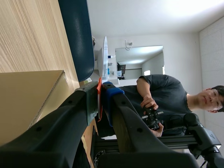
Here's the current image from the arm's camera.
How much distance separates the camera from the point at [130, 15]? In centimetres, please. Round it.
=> Roughly 200 centimetres from the viewpoint.
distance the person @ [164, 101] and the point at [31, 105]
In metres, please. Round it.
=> I'd say 1.06 metres.
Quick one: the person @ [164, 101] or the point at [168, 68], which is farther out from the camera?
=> The point at [168, 68], by depth.
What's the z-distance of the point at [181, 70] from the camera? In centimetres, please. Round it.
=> Roughly 277 centimetres.
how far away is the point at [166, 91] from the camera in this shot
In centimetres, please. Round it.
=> Roughly 107 centimetres.
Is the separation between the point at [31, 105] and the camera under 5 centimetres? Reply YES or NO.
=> NO.
